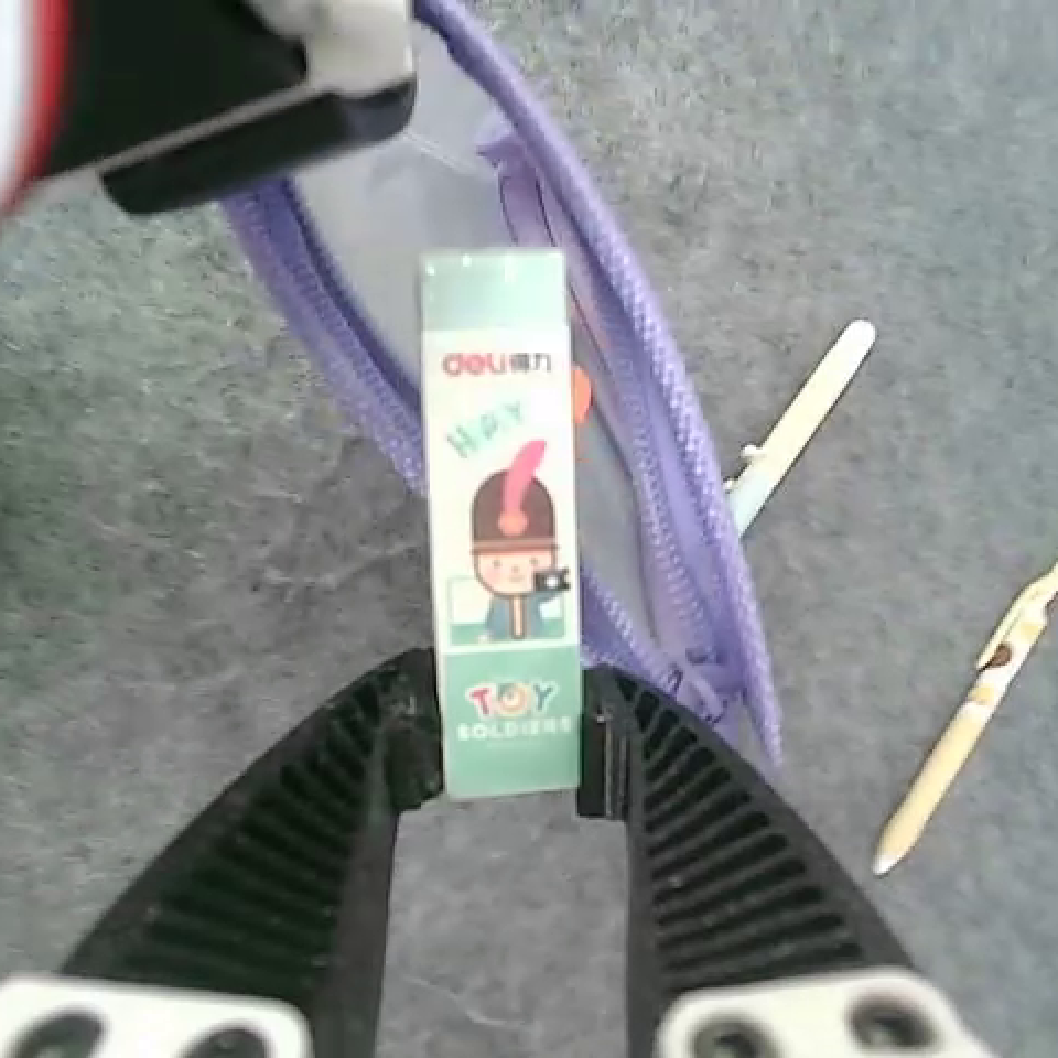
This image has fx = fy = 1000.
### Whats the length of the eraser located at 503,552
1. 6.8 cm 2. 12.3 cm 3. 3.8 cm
1

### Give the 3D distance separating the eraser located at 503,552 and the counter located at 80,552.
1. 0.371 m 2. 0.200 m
2

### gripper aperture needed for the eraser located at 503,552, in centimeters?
1.9 cm

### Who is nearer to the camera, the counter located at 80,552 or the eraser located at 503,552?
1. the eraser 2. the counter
1

